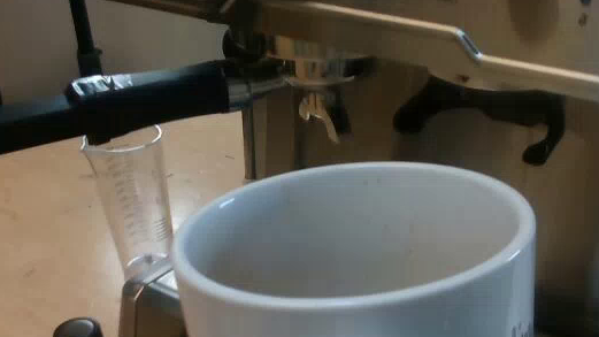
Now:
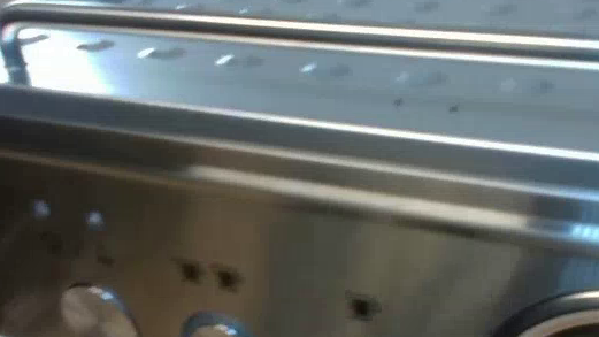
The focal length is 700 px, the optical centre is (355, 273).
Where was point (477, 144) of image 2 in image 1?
out of view
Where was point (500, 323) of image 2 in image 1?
out of view
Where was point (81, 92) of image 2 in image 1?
out of view
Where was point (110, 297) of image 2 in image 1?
out of view
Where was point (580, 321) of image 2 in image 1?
out of view
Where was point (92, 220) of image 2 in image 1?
out of view
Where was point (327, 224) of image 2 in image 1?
out of view
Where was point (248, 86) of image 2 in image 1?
out of view
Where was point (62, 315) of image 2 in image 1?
out of view
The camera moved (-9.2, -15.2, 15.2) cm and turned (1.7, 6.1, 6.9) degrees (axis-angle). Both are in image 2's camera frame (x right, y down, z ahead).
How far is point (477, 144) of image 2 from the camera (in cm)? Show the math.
In image 1: out of view, so can't triangulate
Depth by eye ≈ 9.9 cm
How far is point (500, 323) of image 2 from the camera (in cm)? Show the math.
In image 1: out of view, so can't triangulate
Depth by eye ≈ 11.0 cm
